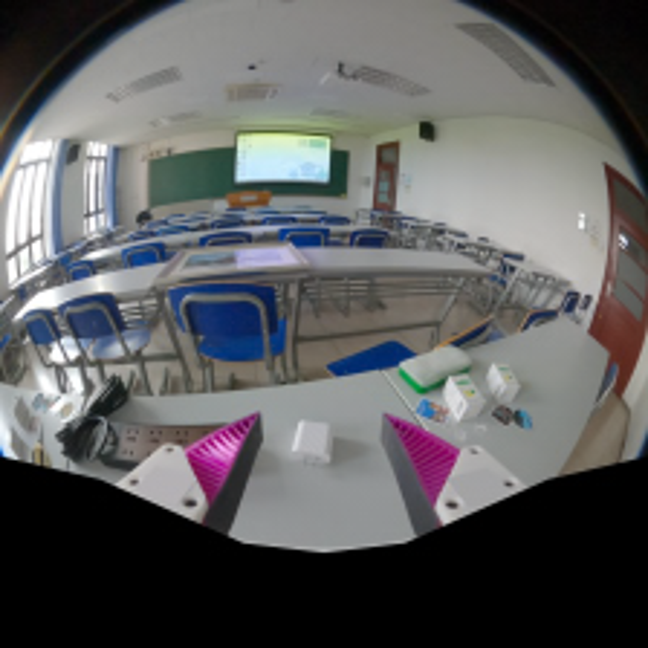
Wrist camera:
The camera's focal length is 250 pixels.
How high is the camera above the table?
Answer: It's 30.4 cm up.
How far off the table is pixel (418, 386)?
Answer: Its height is 1.9 cm.
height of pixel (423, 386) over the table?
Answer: It's 2.2 cm up.
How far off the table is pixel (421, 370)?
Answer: Its height is 3.4 cm.
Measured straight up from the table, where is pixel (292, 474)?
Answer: It's 0.0 cm up.
